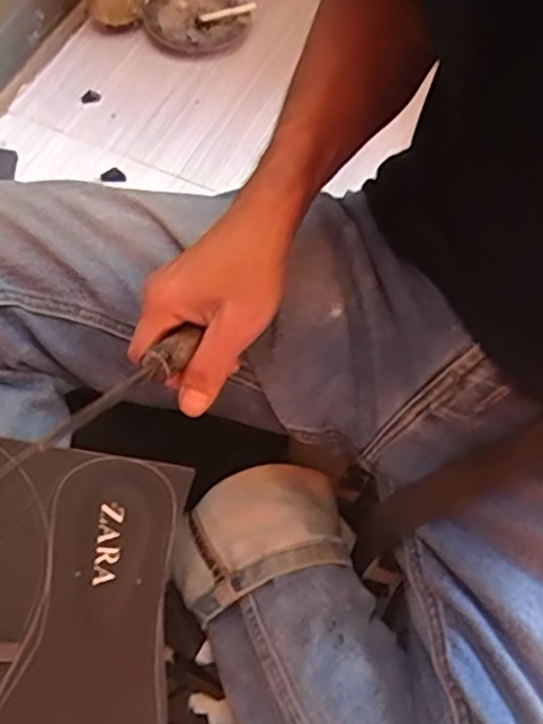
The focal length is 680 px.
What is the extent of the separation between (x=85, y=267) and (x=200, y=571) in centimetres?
21.5

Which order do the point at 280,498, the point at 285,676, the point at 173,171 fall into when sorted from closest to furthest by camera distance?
the point at 285,676 → the point at 280,498 → the point at 173,171

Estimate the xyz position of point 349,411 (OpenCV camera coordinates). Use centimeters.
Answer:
(5.0, 3.2, 44.4)

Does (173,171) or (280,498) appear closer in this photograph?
(280,498)

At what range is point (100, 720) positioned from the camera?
1.204ft

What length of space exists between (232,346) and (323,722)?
0.217 m

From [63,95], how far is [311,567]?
569mm

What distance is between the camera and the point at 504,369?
39.7 cm

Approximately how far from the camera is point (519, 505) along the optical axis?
400 mm

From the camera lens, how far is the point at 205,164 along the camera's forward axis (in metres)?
0.701

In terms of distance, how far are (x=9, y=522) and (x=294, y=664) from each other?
0.620 feet

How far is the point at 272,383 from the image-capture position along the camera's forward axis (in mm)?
448

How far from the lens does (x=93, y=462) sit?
1.313 ft

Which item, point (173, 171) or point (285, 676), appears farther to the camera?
point (173, 171)

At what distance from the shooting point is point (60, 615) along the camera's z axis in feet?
1.240

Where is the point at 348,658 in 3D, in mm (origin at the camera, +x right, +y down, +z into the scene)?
(45, 175, 396)

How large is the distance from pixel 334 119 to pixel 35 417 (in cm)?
26.1

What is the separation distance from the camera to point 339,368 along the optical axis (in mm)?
444

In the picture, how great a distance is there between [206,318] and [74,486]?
4.97 inches

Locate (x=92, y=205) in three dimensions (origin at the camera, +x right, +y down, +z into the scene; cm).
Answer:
(-11.6, -10.1, 44.9)

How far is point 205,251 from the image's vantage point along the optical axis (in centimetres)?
38.2

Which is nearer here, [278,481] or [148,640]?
[148,640]

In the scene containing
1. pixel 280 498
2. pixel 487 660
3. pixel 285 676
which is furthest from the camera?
pixel 280 498
